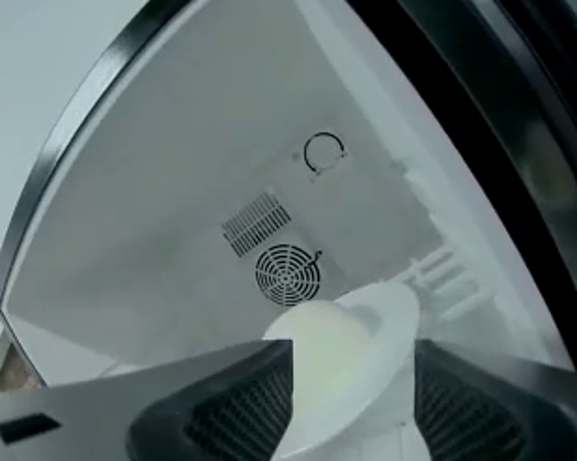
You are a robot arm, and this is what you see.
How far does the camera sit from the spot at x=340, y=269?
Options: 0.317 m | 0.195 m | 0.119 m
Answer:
0.317 m
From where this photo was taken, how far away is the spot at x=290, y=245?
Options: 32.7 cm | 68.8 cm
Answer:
32.7 cm
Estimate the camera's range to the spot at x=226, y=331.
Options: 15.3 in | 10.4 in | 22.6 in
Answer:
15.3 in
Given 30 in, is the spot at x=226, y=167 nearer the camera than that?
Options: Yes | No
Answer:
Yes
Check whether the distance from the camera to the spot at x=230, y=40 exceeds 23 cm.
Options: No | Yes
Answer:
No
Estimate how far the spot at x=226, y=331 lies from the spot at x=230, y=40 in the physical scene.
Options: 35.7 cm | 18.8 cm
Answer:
35.7 cm
